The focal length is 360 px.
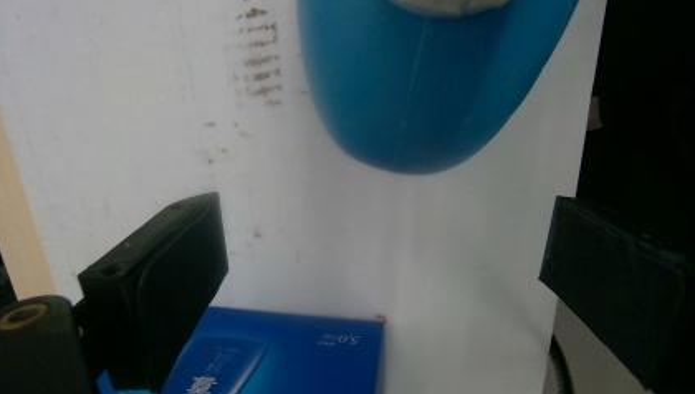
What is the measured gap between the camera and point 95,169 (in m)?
0.335

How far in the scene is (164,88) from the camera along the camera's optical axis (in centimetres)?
29.9

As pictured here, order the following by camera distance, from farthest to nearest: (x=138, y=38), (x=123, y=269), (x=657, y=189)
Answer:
(x=657, y=189) > (x=138, y=38) > (x=123, y=269)

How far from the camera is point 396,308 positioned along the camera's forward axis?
12.79 inches

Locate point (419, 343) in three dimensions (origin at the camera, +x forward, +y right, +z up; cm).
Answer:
(33.2, 6.7, -13.6)

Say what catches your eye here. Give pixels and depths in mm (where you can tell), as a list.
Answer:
- bottle (426, 90)
- flat blue carton (278, 353): 298 mm

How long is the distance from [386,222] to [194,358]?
0.192 m

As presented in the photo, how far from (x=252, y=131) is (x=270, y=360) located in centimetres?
18.8

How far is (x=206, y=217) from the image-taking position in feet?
0.286

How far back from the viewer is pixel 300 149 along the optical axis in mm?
295

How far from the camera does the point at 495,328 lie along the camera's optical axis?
1.032ft

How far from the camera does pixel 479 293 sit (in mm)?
307

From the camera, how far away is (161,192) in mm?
331

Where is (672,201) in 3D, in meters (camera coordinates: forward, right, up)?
(0.349, 0.319, -0.004)

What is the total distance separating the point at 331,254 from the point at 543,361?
21.2 centimetres

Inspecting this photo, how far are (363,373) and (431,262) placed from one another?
10.4 centimetres

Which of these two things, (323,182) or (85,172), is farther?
(85,172)

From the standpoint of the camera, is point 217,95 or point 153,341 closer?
point 153,341
